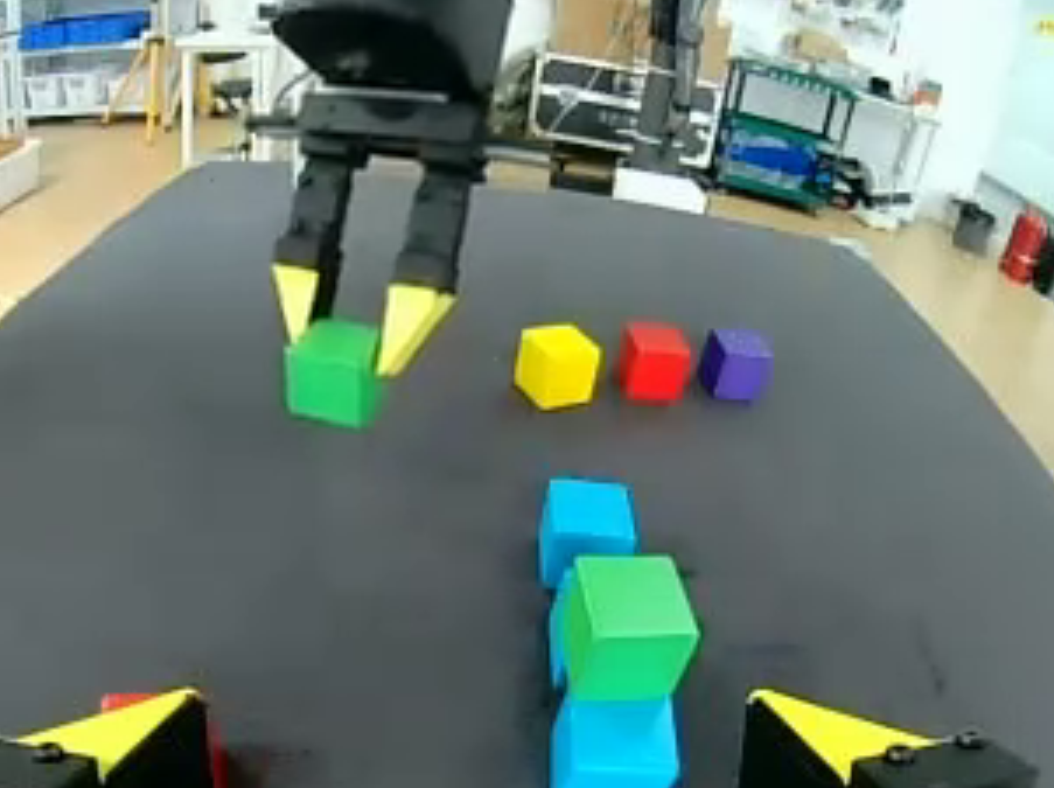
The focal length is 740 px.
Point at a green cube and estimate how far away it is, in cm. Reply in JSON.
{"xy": [632, 628], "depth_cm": 18.3}
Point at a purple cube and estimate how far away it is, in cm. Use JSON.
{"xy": [740, 362], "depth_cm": 39.2}
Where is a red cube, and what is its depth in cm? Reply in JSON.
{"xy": [656, 355], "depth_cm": 37.8}
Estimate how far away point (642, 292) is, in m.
0.508
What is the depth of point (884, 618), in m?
0.275
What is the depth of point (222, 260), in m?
0.470
